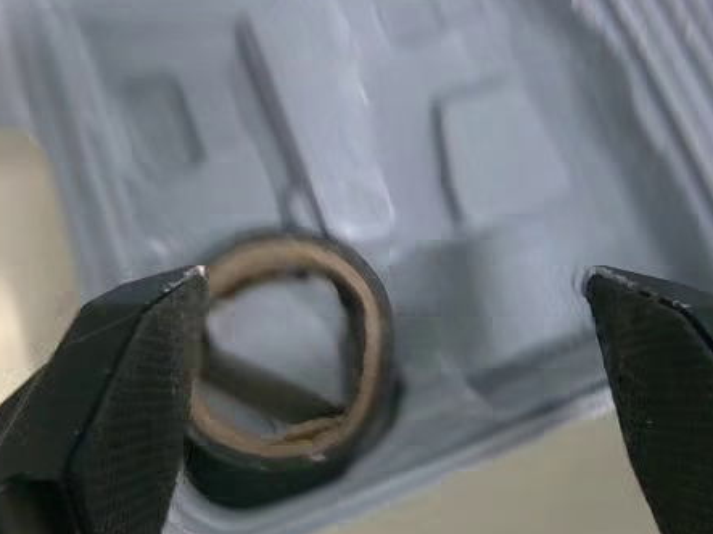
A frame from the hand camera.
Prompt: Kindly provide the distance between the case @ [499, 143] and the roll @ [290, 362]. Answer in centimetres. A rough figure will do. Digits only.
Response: 7

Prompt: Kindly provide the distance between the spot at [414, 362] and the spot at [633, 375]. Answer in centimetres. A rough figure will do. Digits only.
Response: 4

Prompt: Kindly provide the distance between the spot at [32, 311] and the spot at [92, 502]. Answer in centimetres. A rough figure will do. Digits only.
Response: 8

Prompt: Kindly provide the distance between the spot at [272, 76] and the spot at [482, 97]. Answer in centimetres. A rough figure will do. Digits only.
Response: 5

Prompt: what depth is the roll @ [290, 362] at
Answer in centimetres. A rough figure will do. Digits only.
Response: 11

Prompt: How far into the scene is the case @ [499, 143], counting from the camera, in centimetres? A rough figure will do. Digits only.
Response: 14

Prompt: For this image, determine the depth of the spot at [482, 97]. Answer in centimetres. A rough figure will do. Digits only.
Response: 14

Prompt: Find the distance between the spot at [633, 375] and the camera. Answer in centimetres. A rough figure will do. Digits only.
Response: 9

